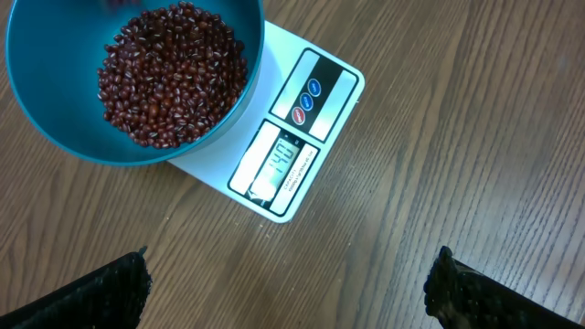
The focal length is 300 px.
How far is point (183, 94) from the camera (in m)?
0.22
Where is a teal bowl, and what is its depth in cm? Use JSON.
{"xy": [59, 31], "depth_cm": 21.3}
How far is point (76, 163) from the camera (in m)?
0.28
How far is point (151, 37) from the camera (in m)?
0.23
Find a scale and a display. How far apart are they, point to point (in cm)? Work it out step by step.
Scale: at (259, 164), depth ≈ 25.4 cm
Display: at (283, 154), depth ≈ 25.4 cm
Difference across the image ≈ 2.2 cm
Depth difference = 25.4 - 25.4 = 0.0 cm
Distance = √(difference across the image² + depth difference²) = √(2.2² + 0.0²) = 2.2 cm
